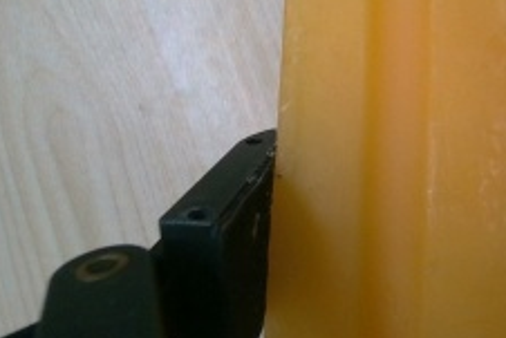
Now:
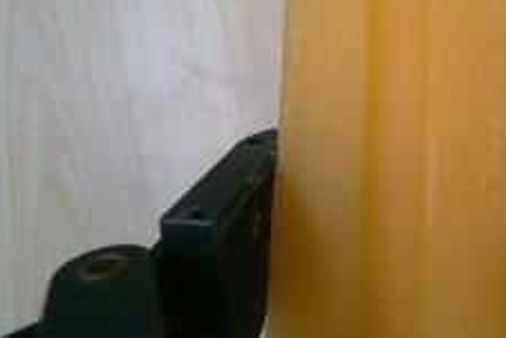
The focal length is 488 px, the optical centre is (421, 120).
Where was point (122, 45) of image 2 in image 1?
out of view
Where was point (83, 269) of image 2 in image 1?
on the gripper
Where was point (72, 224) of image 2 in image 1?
[35, 14]
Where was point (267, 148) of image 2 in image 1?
on the gripper
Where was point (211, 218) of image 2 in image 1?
on the gripper
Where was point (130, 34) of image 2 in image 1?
out of view
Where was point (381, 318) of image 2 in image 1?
moved
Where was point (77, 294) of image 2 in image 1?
on the gripper
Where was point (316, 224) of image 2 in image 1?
moved
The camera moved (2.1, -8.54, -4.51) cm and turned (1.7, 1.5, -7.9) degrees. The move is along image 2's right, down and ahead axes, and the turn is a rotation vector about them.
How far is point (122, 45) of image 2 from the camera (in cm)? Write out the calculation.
Match in image 1: out of view, so can't triangulate
Depth by eye ≈ 20.0 cm
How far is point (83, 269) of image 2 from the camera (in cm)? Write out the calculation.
Match in image 1: it moves with the camera, so can't triangulate
Depth by eye ≈ 6.2 cm
